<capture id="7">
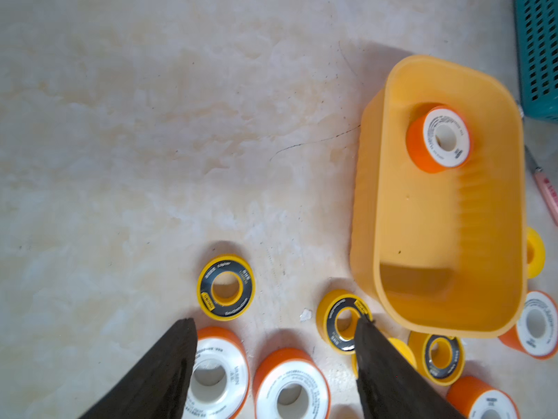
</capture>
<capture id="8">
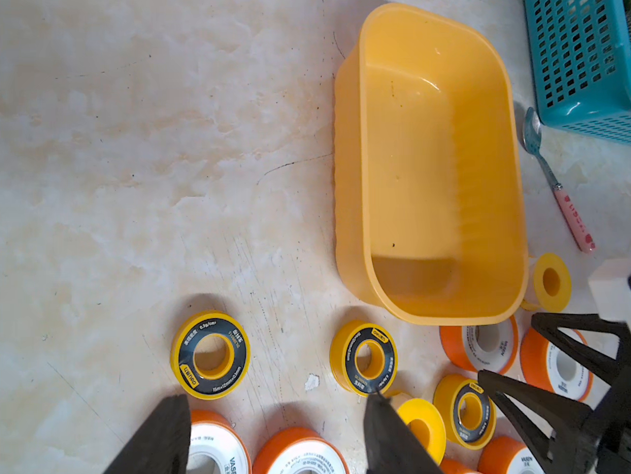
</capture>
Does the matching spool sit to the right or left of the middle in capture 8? Left
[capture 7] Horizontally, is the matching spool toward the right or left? Right
